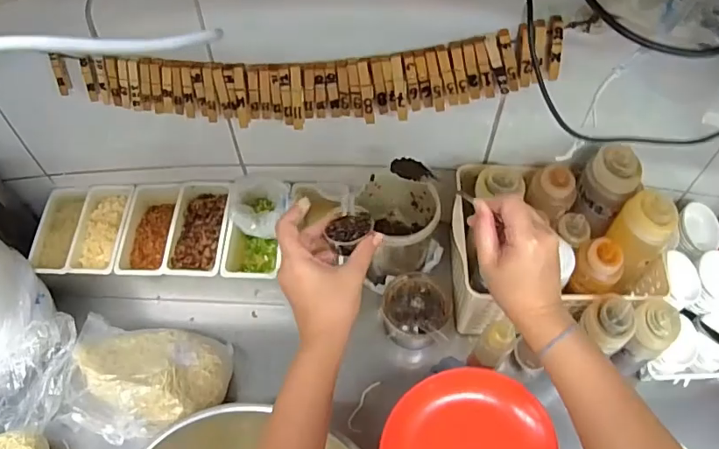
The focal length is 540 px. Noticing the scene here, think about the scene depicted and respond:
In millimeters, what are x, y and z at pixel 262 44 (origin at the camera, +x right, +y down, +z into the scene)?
(-96, -183, 516)

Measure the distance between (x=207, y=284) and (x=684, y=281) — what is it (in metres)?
0.636

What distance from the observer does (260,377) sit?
65.5 cm

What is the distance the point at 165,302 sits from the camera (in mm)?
709

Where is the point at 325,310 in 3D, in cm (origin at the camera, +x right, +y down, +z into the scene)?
(-2.9, 7.4, 46.1)

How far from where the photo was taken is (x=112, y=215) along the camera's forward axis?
0.692m

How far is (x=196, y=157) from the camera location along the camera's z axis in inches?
28.16

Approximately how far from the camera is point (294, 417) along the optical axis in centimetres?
41.3

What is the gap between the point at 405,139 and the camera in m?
0.637

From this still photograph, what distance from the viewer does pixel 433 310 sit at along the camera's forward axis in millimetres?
646

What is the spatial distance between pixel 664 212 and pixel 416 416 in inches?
13.53

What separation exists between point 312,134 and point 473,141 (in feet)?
0.634

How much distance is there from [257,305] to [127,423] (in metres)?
0.237

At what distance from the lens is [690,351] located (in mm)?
584

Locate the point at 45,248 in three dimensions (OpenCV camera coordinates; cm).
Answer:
(-43.5, 1.7, 65.8)

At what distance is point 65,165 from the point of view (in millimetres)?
703
